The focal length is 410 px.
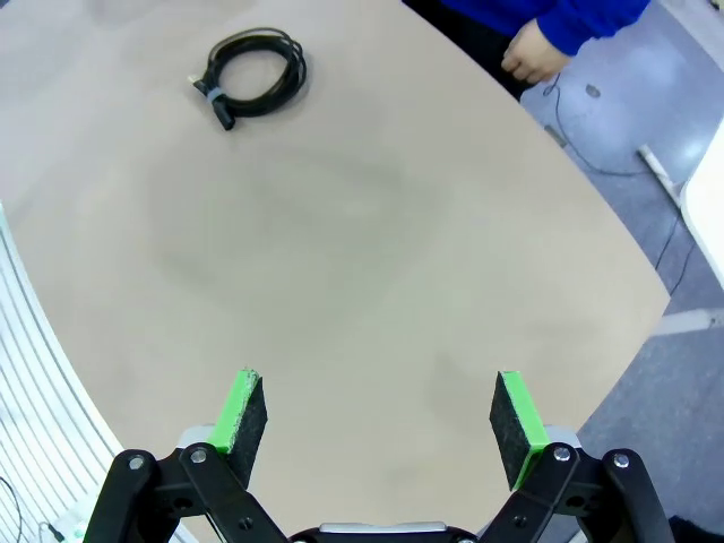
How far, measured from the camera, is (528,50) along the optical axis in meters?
0.532

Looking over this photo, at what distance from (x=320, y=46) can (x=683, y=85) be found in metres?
2.462

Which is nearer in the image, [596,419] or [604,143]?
[596,419]

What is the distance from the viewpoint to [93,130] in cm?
40.7

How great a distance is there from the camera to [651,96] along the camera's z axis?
5.270 feet

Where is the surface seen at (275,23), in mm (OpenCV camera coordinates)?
(-116, -340, 453)

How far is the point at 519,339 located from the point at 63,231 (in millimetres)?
523

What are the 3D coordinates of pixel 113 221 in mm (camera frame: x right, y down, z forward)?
(-276, -67, 389)

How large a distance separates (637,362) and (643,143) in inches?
40.45

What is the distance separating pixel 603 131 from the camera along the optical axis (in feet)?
5.001

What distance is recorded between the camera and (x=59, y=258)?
375mm

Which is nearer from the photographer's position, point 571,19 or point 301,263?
point 301,263

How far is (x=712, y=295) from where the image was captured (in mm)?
1427

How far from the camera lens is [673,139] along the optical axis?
5.146 feet

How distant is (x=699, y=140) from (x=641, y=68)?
51.2 cm

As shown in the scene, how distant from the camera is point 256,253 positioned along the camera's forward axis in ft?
1.295

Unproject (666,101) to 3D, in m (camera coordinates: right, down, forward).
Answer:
(1.646, -0.981, 1.616)

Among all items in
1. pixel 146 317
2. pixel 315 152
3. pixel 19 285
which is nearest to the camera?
pixel 146 317

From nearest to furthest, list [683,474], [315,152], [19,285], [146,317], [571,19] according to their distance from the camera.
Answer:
[146,317]
[315,152]
[571,19]
[19,285]
[683,474]

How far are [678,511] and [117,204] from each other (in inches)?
86.57

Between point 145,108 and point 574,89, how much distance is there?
180.3 cm

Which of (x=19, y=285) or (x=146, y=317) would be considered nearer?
(x=146, y=317)

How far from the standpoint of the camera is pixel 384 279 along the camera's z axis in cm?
40.0
